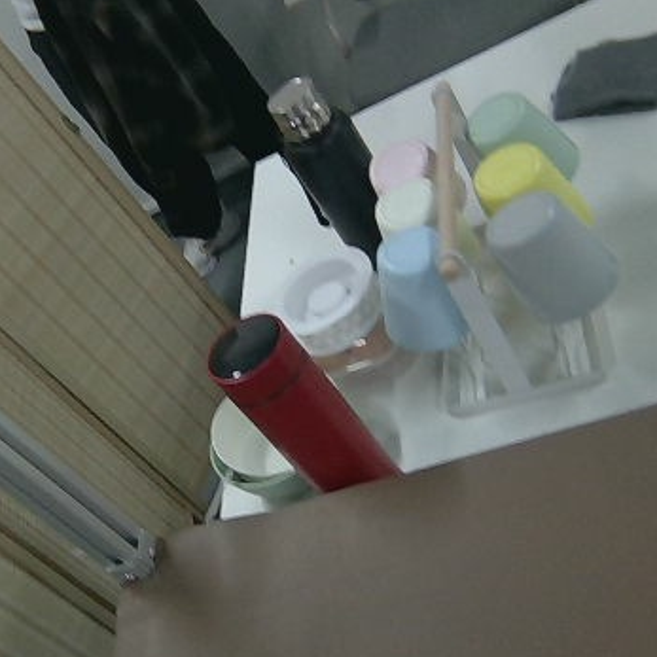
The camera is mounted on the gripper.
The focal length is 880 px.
| the cup @ (559, 269) long side (millimeters) | 111 |
| the red bottle width (real) (millimeters) | 66 |
| est. length of the red bottle (millimeters) | 163 |
| width (the cup @ (559, 269)) (millimeters) | 72 |
